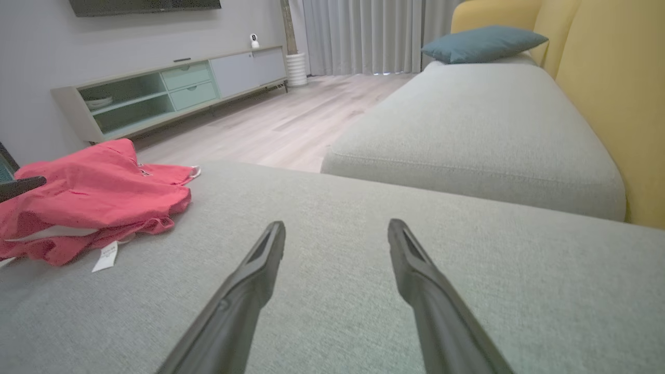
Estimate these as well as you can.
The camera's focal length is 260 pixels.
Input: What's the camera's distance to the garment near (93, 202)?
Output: 0.30m or so.
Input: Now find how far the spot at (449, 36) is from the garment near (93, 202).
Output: About 1.78m, straight-line.
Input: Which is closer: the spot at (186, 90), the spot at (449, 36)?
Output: That's the spot at (449, 36).
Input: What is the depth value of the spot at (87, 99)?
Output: 1.60m from the camera.
